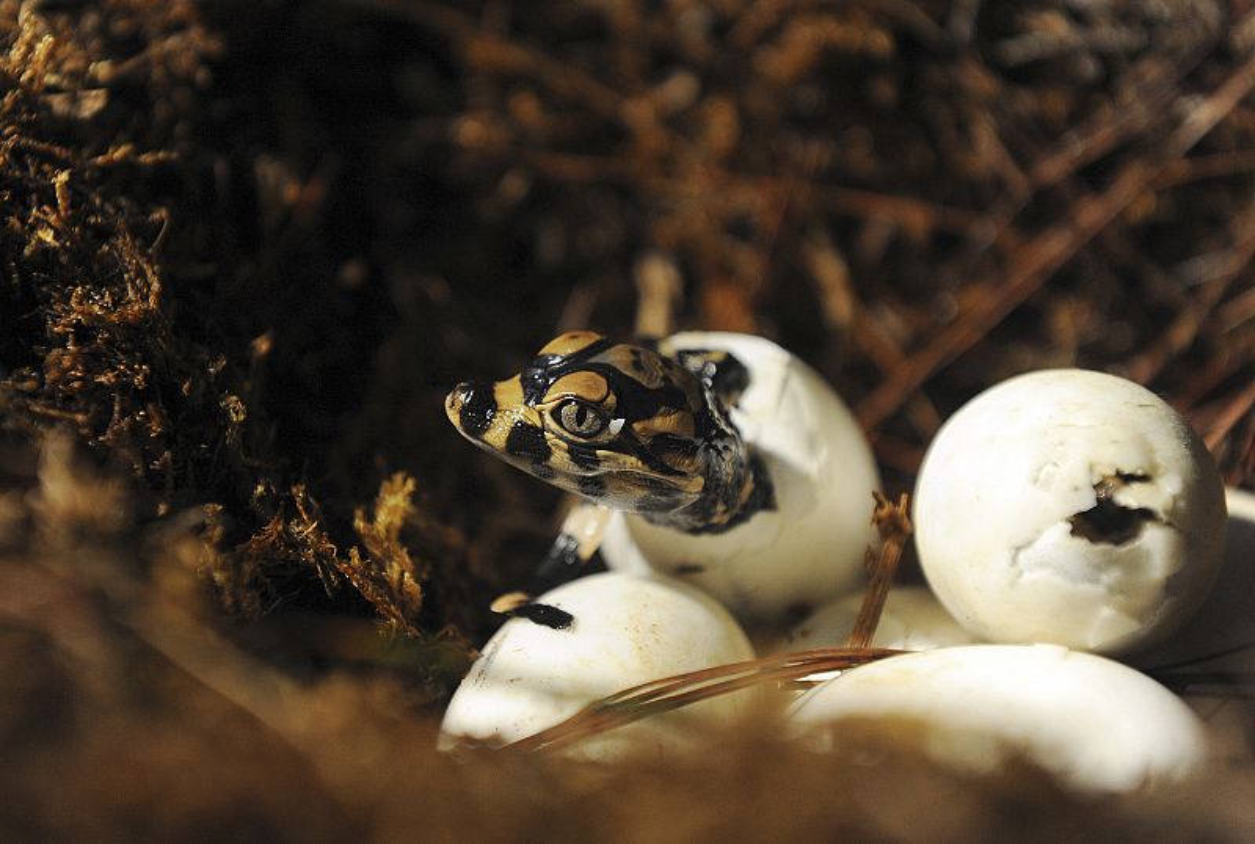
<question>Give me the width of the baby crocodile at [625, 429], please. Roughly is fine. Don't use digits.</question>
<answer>One inch.</answer>
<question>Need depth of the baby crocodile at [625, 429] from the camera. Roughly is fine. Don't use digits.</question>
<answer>Eight inches.</answer>
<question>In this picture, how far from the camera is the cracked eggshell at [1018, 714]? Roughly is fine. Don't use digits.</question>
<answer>Seven inches.</answer>
